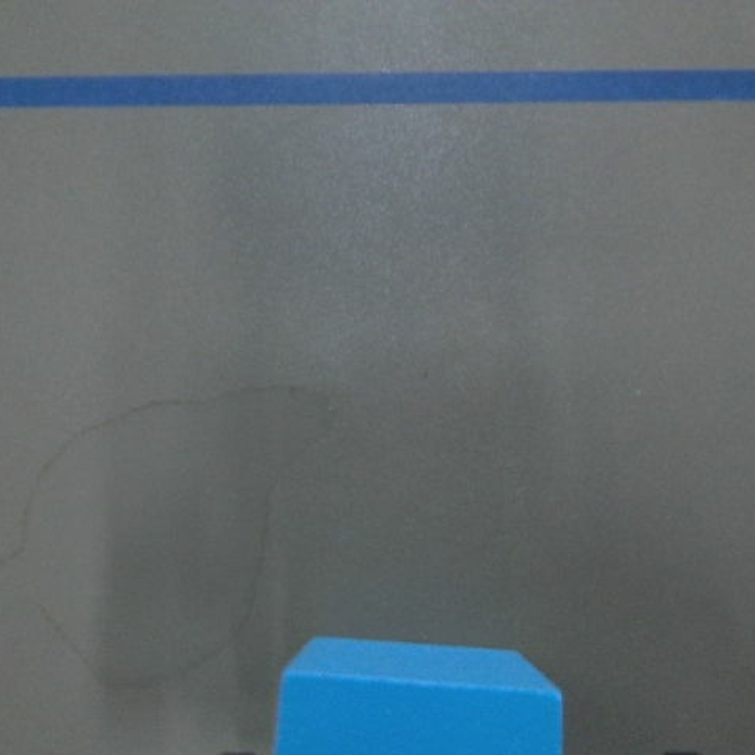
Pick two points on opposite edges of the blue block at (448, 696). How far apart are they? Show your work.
Real span ≈ 4.9 cm
Edge pixels: (280, 696), (560, 696)
Span in the image = 560 - 280 = 280 px
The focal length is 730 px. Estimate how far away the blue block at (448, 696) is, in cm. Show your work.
Depth = focal length × real span / span in the image = 730 × 4.9 / 280 = 12.8 cm
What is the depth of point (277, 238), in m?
0.202
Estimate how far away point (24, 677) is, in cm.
17.8
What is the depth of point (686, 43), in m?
0.215
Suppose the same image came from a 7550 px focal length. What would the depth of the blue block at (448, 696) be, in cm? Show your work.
Depth = focal length × real span / span in the image = 7550 × 4.9 / 280 = 132.1 cm
